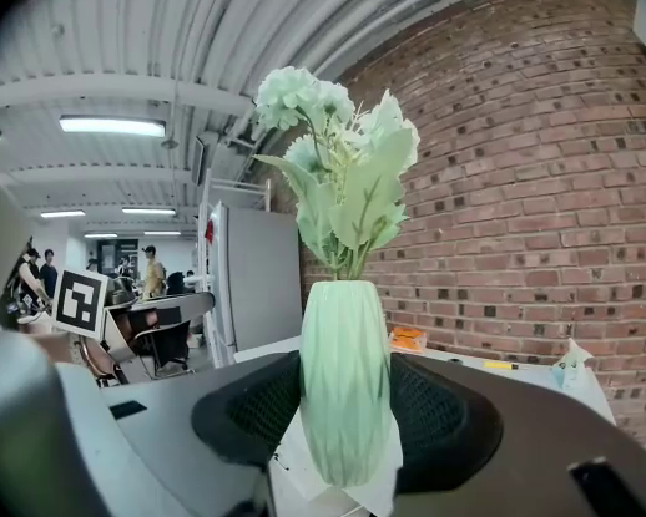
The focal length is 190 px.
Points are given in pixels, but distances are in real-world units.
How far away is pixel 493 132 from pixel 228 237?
132.0cm

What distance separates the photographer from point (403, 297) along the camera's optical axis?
0.773m

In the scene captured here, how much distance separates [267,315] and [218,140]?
2149 mm

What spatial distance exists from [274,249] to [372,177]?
1.182 m

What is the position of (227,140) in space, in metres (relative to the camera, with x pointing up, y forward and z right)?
(1.290, 1.814, -1.066)

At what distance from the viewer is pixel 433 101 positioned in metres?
0.607

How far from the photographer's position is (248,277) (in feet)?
3.619

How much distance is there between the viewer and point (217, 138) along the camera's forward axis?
1.953 meters

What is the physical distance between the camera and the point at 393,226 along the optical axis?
0.102m

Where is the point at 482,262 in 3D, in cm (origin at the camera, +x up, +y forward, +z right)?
(-0.8, 51.8, 54.4)

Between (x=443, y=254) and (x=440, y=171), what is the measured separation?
13.19 inches

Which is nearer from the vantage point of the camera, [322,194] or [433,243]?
[322,194]

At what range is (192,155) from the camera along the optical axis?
2.410 meters

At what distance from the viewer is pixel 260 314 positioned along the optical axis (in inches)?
44.32

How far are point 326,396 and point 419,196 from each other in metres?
0.808

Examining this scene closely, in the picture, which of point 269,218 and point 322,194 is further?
point 269,218

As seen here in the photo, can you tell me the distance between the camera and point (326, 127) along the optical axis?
0.101 metres

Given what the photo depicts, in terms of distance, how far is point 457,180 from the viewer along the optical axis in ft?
1.893

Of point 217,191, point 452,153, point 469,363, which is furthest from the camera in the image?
point 217,191

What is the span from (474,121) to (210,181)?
1.821 metres

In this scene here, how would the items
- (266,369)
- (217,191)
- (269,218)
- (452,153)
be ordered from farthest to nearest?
(217,191) > (269,218) > (452,153) > (266,369)

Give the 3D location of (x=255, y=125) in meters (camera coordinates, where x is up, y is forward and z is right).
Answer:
(1.316, 1.642, -0.699)

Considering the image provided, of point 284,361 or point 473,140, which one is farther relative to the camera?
point 473,140
